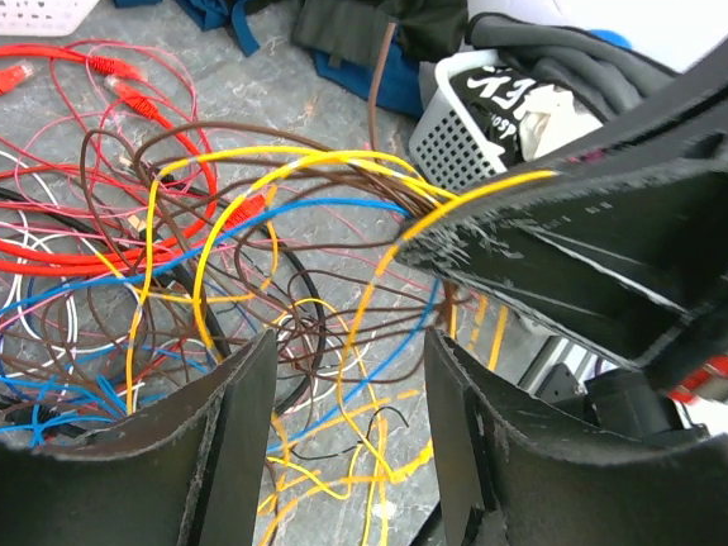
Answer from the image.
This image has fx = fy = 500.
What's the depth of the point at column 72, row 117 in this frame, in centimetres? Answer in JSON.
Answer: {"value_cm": 35.9}
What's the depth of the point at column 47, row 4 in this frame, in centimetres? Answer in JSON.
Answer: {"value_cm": 33.2}
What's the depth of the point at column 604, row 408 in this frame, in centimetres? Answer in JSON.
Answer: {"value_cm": 43.0}
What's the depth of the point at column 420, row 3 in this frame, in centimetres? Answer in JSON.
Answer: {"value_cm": 59.4}
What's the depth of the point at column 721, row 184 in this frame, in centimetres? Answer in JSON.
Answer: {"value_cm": 11.9}
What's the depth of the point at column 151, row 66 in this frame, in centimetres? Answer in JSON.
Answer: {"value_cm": 42.4}
